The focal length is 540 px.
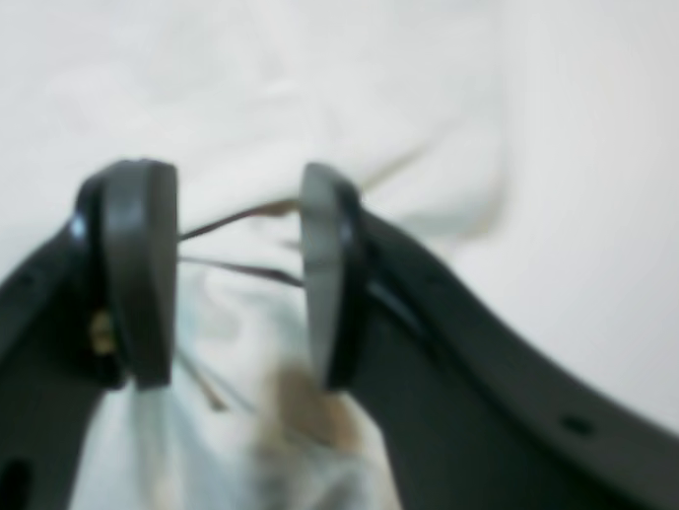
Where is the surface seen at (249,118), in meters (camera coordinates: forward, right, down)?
(0.173, -0.030, -0.044)

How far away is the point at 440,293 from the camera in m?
0.083

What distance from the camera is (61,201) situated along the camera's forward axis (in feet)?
0.556

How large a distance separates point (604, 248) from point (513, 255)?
0.093 feet

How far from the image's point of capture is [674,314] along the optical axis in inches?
7.84

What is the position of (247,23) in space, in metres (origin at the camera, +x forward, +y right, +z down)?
(0.172, -0.030, -0.076)

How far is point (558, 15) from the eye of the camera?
0.181 meters

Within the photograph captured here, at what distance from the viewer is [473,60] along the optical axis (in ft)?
0.600

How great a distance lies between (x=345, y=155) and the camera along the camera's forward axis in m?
0.173

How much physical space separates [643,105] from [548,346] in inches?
3.22

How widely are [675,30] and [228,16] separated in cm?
13.8

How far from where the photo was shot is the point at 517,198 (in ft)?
0.618

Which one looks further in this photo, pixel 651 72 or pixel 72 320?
pixel 651 72

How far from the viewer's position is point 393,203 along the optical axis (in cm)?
17.8

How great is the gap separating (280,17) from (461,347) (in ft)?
0.461

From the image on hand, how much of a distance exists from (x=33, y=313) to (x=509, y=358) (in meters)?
0.063

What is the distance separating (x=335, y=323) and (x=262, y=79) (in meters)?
0.107

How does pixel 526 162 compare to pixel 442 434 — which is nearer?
pixel 442 434

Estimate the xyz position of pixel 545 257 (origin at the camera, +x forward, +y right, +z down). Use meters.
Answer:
(0.194, 0.066, 0.001)

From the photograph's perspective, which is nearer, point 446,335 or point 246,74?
point 446,335

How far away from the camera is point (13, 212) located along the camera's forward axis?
0.551ft
